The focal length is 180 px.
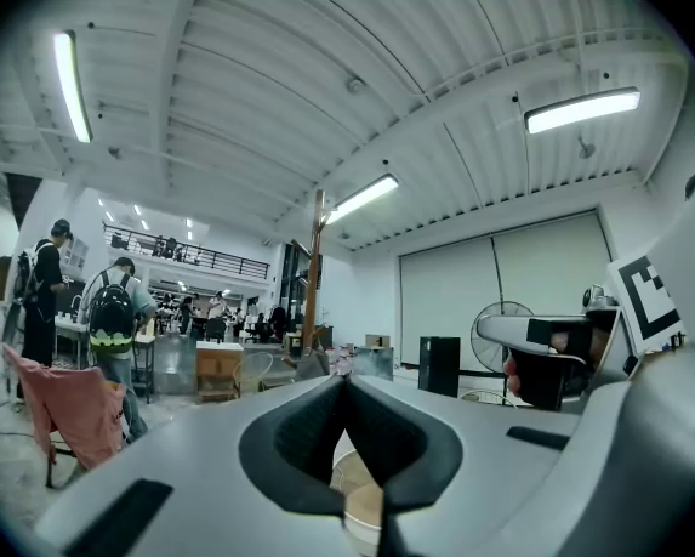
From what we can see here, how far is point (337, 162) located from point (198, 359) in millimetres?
3501

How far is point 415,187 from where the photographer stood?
2.608 m

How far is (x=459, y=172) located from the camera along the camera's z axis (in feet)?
7.210

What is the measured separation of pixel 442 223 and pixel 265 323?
7.915 metres

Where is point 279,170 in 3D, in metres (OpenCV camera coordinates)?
(-0.952, -1.538, 2.316)

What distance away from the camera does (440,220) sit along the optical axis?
136.12 inches

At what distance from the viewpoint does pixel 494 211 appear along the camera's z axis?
9.042ft

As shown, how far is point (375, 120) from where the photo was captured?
1621 millimetres

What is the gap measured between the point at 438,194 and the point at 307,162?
2.084 metres

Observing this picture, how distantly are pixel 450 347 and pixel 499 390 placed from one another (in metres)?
1.413

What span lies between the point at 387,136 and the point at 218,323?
5.310 meters

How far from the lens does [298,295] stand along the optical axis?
24.667 feet

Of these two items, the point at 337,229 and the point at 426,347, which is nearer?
the point at 426,347

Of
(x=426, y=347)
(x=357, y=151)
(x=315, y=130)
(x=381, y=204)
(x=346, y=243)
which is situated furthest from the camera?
(x=346, y=243)

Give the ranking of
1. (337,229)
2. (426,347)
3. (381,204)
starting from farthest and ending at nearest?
(337,229), (381,204), (426,347)

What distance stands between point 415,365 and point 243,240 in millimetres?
7415

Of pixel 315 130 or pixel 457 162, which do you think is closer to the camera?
pixel 315 130

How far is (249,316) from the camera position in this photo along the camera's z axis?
772.5 cm

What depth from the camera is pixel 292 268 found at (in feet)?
24.884

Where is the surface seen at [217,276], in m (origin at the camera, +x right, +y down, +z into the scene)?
(-5.026, -0.137, 6.247)

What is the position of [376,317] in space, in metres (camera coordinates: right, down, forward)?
(0.704, 0.936, 4.329)

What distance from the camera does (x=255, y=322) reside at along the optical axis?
26.016 ft
